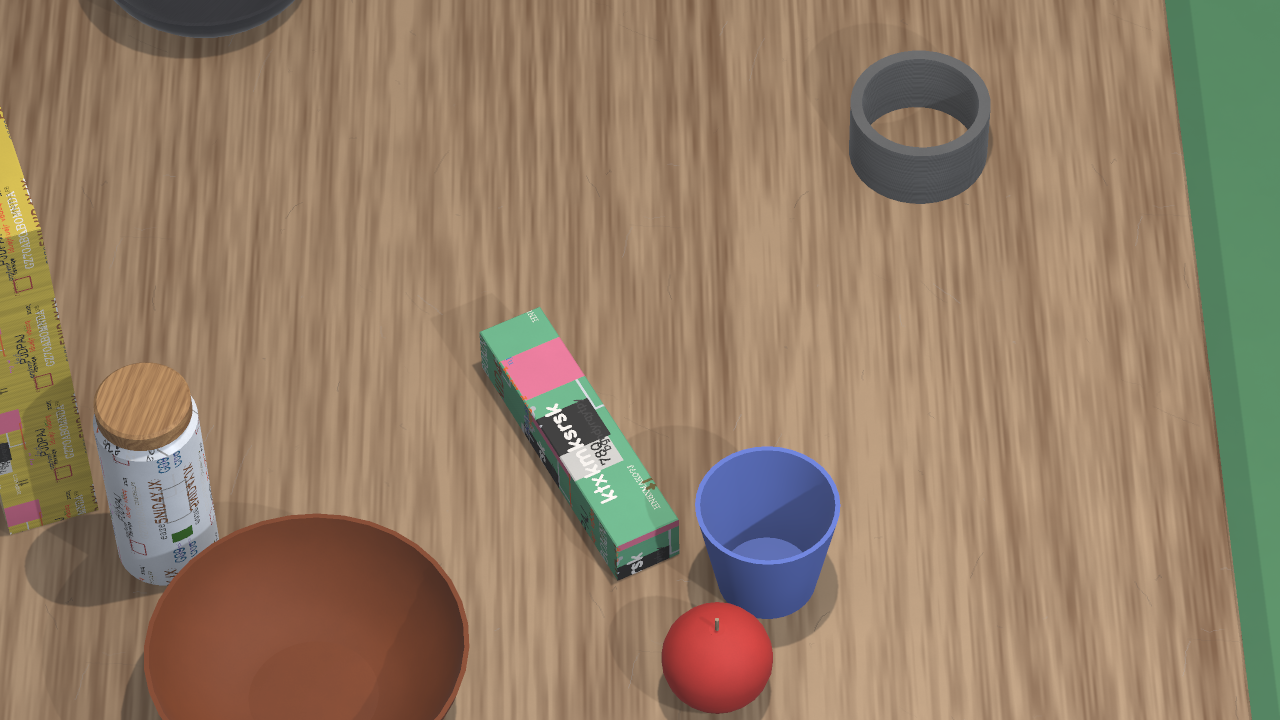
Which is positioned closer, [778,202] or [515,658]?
[515,658]

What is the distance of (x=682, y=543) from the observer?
258.9cm

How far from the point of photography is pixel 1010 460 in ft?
8.607

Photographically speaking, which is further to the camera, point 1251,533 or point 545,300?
point 1251,533

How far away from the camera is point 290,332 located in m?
2.695

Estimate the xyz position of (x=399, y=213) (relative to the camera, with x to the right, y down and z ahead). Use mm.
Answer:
(-157, -96, 2753)

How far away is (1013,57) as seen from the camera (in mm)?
2827

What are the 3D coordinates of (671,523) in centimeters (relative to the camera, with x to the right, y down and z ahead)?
(1.9, 9.9, 255.4)

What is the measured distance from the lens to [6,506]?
8.459 ft

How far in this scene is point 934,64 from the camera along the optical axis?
2765mm

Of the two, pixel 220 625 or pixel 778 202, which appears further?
pixel 778 202

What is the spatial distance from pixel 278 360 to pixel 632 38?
0.352m

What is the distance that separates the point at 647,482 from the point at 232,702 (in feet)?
0.935

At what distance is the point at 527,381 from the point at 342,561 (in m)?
0.170

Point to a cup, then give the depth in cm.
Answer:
(767, 527), 258.0 cm

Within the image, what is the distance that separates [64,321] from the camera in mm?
2704

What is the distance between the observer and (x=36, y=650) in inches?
100.38

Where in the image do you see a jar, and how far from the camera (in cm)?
(153,470), 247.6 cm

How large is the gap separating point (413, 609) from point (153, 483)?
0.176 meters
